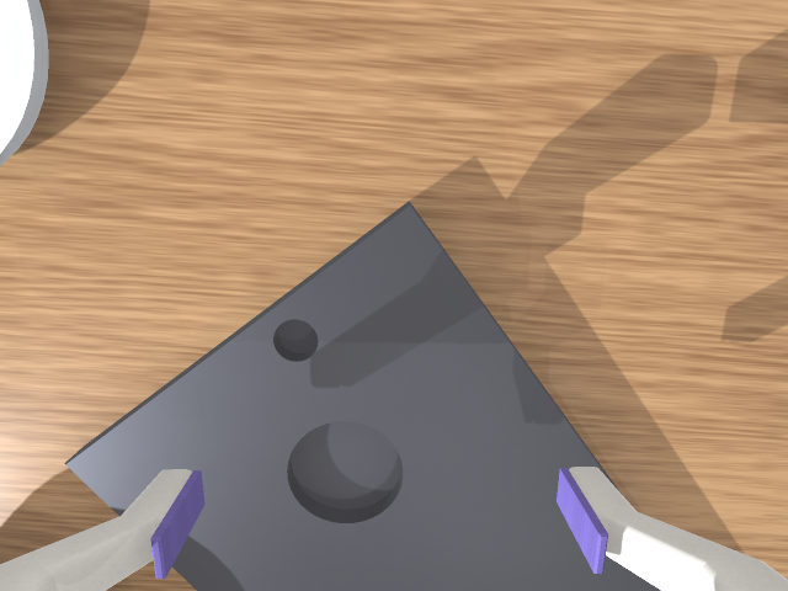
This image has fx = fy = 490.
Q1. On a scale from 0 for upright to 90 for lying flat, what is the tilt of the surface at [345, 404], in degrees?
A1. 90

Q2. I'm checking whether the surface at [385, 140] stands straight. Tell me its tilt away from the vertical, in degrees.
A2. 90

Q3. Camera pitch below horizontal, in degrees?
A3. 76

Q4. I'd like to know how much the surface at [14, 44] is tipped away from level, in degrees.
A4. 0

